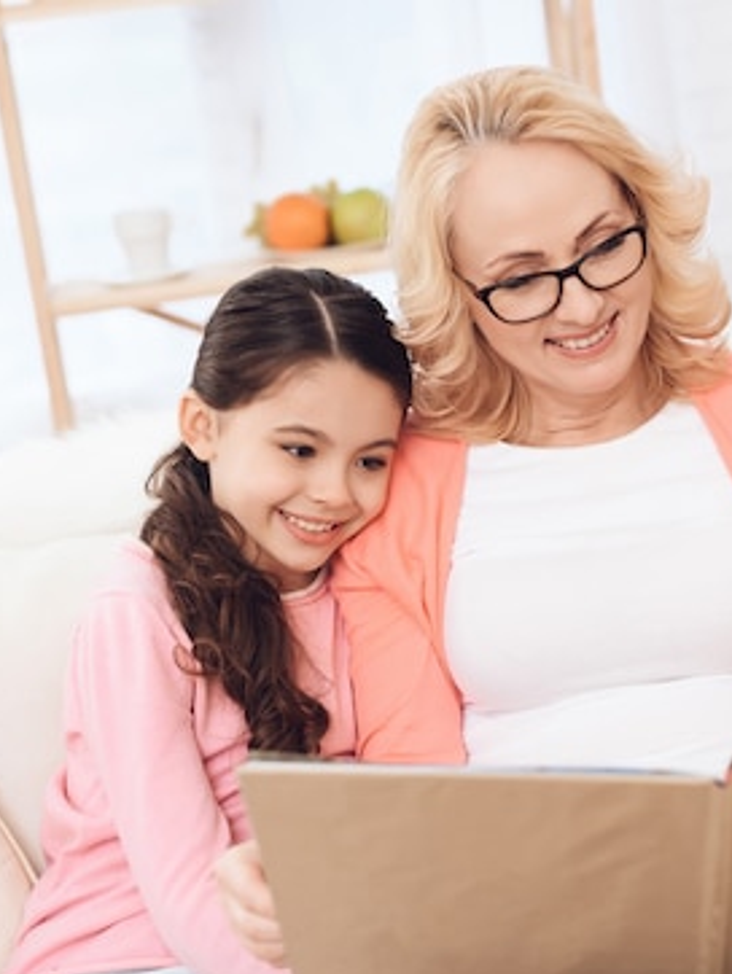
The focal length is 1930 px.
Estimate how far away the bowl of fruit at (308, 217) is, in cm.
311.5
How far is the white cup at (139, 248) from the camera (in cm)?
309.2
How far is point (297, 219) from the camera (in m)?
3.121
